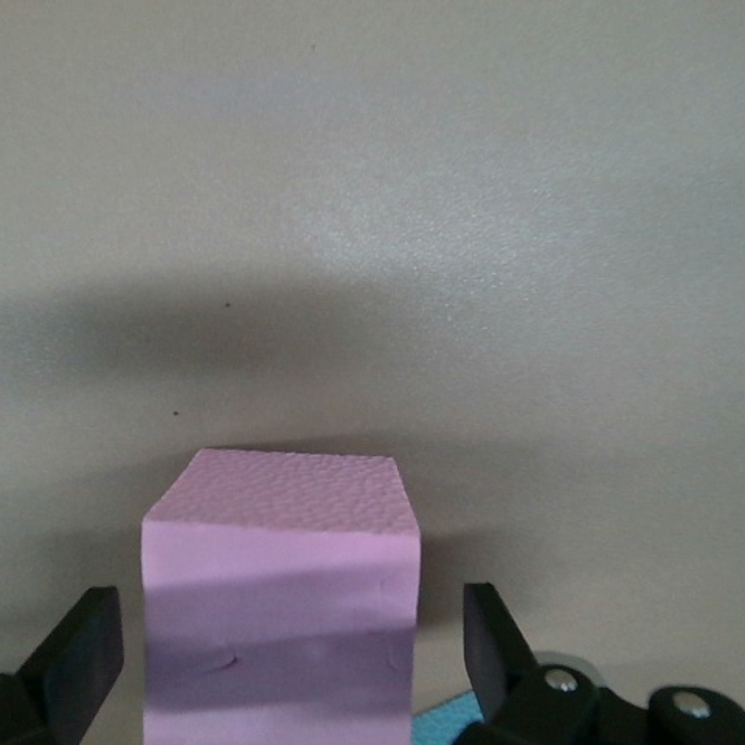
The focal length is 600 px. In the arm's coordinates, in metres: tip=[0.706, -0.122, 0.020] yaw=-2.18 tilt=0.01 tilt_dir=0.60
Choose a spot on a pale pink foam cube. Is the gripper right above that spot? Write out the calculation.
Pale pink foam cube: pixel (283, 598)
Spot straight below the gripper: (293, 593)
Gap right in the image: about 0.001 m
Gap up in the image: about 0.016 m
Image right, in the arm's axes = (cos(yaw), sin(yaw)) = (cos(-2.18), sin(-2.18)) = (-0.572, -0.820)
Image up, in the arm's axes = (-sin(yaw), cos(yaw)) = (0.820, -0.572)
Move = gap right * image right + gap up * image up = 0.001 * (-0.572, -0.820) + 0.016 * (0.820, -0.572) = (0.013, -0.010) m
Target = tip + move = (0.706, -0.122) + (0.013, -0.010) = (0.719, -0.132) m
Length of the move = sqrt(0.013^2 + (-0.010)^2) = 0.016 m
Lined up (within 0.02 m)? 0.016 < 0.02, so yes
